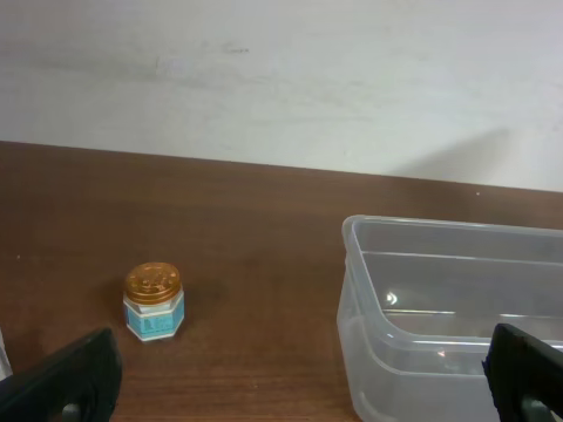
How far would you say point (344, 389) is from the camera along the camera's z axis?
0.917ft

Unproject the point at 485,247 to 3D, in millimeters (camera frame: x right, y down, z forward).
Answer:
(180, 33, 324)

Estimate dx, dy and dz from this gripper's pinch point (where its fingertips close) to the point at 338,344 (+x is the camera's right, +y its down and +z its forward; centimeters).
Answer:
(4.3, 7.8, 22.2)

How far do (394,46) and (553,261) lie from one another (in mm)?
372

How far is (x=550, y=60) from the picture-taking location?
1.850 ft

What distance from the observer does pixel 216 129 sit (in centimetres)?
60.3

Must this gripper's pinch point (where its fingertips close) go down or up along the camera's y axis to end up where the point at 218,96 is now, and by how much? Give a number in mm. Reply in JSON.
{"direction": "up", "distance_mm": 205}

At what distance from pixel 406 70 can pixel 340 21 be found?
124 mm

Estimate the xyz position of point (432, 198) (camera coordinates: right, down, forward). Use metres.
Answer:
(0.239, -0.019, 0.587)

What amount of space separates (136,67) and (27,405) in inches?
22.27

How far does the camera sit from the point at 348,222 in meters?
0.305

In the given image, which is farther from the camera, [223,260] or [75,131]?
[75,131]

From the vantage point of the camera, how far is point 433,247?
0.323 meters

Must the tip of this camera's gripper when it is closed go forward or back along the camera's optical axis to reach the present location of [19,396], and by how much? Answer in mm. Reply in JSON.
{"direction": "back", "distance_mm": 29}

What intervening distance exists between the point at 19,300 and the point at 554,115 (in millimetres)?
769

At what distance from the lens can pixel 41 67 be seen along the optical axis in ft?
1.809

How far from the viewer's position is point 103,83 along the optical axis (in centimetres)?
56.4

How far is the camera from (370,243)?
317 millimetres

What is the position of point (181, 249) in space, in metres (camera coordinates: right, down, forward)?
(-0.105, 0.040, 0.411)

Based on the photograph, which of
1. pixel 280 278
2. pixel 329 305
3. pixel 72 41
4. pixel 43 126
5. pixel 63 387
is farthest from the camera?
pixel 43 126

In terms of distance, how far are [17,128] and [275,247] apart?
0.450 metres

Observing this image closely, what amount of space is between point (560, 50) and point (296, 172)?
453mm

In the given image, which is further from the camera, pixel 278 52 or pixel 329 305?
pixel 278 52

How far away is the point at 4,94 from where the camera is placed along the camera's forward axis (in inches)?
22.34

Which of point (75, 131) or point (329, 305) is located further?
point (75, 131)

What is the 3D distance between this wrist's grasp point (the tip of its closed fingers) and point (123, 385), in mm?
225

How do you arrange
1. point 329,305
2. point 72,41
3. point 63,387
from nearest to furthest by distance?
point 63,387 → point 329,305 → point 72,41
